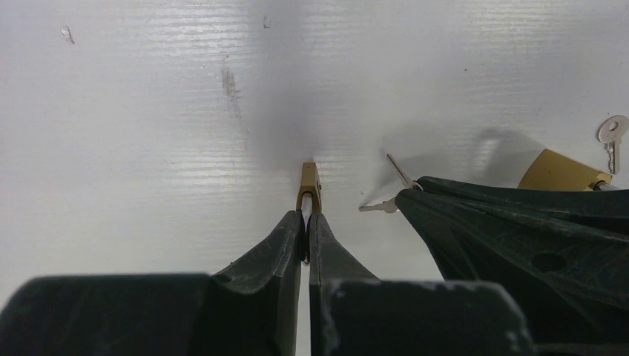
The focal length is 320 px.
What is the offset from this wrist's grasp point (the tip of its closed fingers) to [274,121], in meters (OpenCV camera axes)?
(-0.020, -0.050, 0.027)

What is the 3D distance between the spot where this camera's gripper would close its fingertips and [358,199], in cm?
6.2

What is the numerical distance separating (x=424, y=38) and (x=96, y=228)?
215 millimetres

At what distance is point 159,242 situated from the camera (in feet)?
0.653

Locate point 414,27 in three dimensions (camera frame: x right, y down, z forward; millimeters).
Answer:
(49, -79, 165)

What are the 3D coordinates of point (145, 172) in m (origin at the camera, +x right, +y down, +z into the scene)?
(-0.097, -0.005, 0.179)

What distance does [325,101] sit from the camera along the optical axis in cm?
17.5

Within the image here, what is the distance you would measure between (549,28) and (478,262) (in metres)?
0.139

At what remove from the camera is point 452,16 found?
16.5 cm

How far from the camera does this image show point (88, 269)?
0.201m

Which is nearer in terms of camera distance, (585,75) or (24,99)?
(24,99)

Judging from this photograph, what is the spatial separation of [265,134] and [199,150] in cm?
3.8

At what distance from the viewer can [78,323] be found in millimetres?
31

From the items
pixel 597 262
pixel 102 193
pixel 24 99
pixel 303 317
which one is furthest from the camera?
pixel 102 193

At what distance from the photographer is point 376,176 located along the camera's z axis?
0.198 m

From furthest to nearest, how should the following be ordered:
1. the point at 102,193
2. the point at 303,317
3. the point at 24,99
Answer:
the point at 102,193 → the point at 24,99 → the point at 303,317

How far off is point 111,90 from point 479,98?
198mm

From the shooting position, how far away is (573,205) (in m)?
0.111

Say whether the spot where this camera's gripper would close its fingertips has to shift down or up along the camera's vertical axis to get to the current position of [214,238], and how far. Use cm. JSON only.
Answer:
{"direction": "down", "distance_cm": 1.9}

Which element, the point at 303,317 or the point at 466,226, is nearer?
the point at 303,317

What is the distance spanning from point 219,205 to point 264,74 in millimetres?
82

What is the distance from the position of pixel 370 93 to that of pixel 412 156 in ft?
0.158

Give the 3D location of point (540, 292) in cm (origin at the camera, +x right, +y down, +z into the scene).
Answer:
(6.9, 3.4, 9.9)

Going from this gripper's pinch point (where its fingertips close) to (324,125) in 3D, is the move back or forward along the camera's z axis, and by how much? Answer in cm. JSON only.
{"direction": "forward", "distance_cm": 3.1}

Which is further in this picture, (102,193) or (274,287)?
(102,193)

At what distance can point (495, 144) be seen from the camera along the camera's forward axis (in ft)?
0.653

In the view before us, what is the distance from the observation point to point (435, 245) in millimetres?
155
